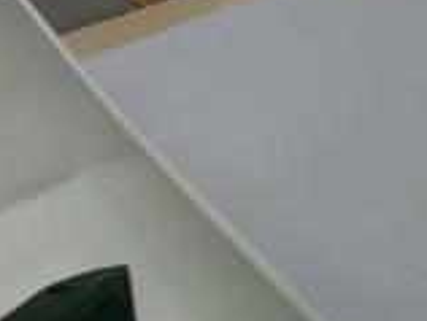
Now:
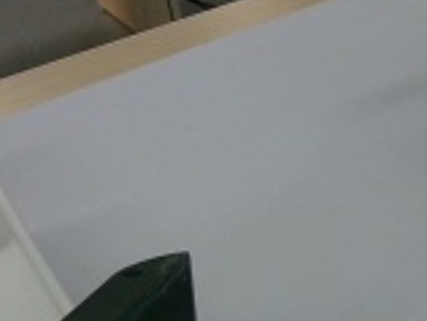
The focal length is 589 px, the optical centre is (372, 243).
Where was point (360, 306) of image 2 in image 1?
[411, 226]
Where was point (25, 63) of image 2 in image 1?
hidden
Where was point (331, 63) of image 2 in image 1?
[369, 15]
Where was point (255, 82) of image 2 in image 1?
[296, 33]
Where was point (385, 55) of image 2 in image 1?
[421, 7]
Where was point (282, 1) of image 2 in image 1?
out of view
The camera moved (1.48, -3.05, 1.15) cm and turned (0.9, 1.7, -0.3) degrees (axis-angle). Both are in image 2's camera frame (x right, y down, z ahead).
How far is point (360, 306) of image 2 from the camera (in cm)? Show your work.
Same point in image 1: (411, 226)
Lens distortion: small
Without the rotation = (411, 226) rotated by (-0.9, -1.7, 0.3) degrees = (394, 235)
Parallax in y = 235 - 306 = -71 px
Pixels from centre = 235 - 243 = -8 px
Depth = (focal length · move down - pixels from centre · move ahead) / parallax = (589 · (-3.05) - (-8) · 1.15) / (-71) = (-1796.45 - (-9.2)) / (-71) = -1787.25 / (-71) = 25.2 cm
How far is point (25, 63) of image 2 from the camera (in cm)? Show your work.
Same point in image 1: hidden, so can't triangulate
Estimated depth ≈ 178.8 cm
